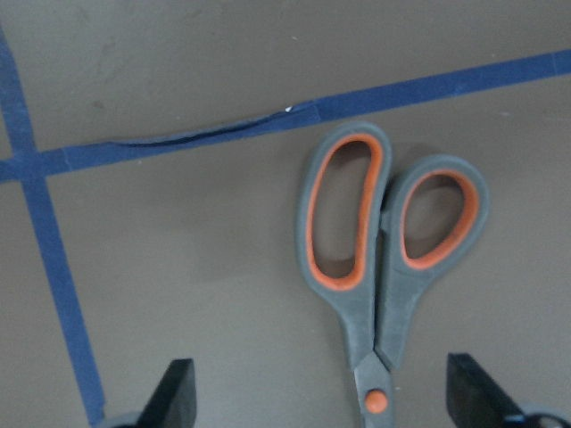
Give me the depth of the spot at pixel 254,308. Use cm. 18.0 cm
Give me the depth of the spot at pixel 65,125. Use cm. 16.5 cm
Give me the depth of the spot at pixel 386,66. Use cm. 16.9 cm
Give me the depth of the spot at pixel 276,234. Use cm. 17.6 cm
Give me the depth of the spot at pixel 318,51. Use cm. 16.6 cm
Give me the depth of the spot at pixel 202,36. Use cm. 16.3 cm
